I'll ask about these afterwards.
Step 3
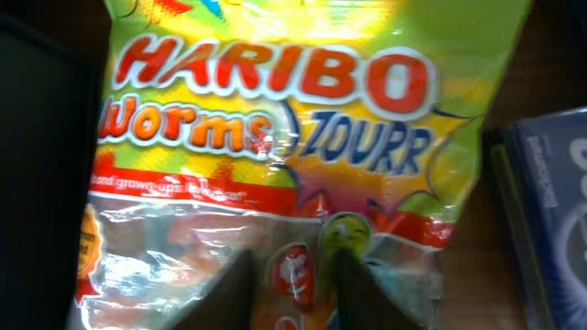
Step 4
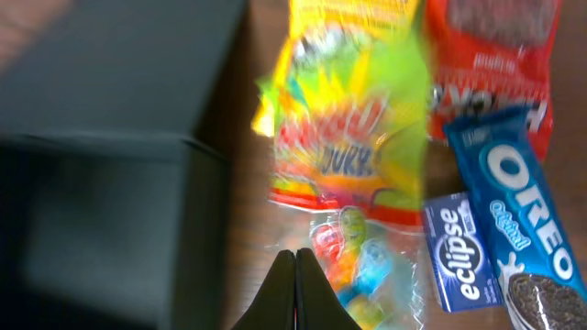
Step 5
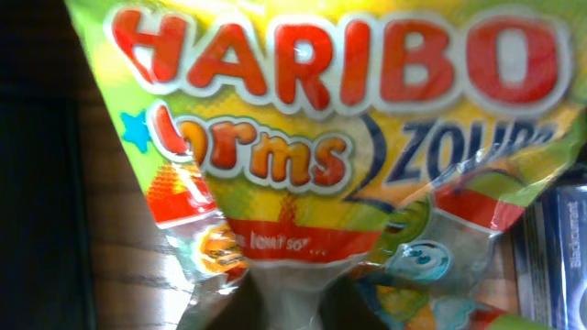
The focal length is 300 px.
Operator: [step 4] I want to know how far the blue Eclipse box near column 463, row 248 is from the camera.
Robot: 20.6 cm
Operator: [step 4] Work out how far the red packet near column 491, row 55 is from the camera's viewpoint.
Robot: 22.2 cm
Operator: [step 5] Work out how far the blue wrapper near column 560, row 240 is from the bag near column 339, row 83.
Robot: 8.0 cm
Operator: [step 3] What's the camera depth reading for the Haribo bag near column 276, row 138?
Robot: 9.1 cm
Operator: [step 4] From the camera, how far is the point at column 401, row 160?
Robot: 21.2 cm
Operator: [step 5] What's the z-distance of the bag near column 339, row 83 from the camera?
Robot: 7.8 cm
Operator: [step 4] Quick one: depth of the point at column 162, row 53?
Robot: 23.9 cm
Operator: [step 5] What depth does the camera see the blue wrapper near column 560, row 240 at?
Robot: 8.7 cm
